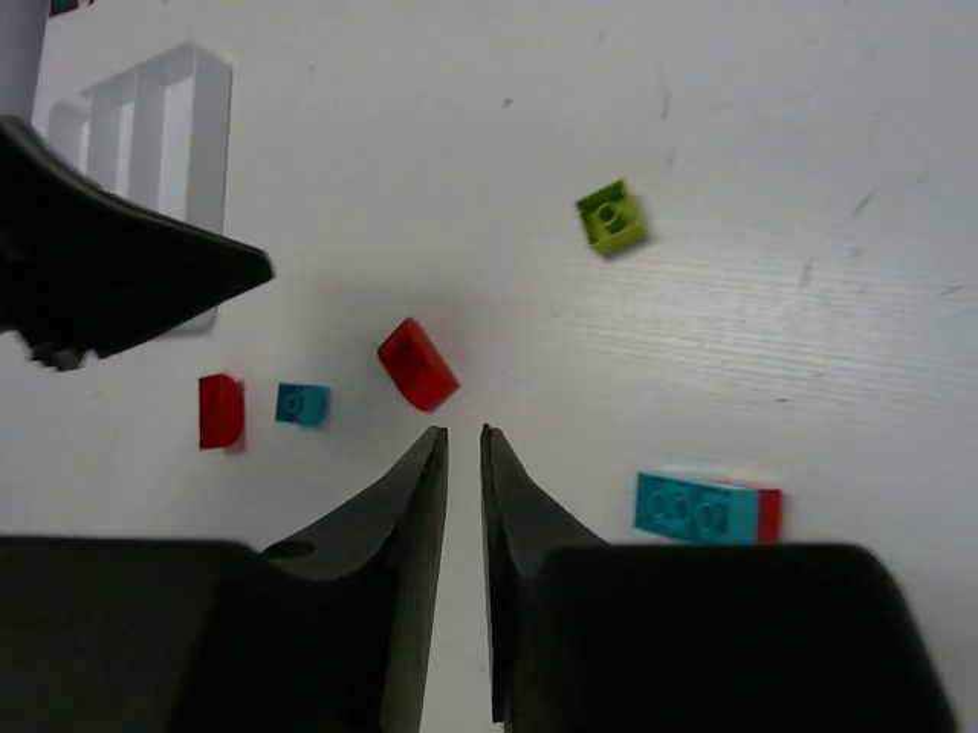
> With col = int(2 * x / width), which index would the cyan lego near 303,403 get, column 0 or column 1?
column 0
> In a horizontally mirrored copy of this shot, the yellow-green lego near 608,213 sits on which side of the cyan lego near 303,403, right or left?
left
